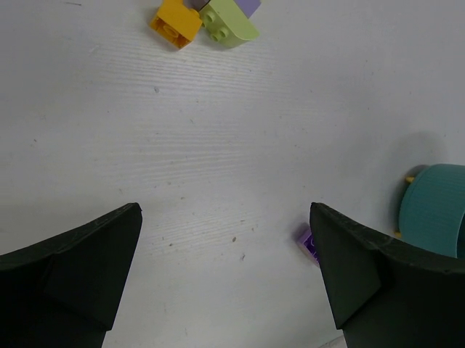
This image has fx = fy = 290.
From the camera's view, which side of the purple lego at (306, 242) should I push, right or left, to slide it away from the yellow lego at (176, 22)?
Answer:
Left.
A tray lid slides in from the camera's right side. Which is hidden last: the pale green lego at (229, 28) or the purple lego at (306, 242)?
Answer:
The pale green lego.
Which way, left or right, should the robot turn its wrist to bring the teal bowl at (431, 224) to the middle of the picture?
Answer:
Right.
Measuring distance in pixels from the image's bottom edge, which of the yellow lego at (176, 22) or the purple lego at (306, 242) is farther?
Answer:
The yellow lego.
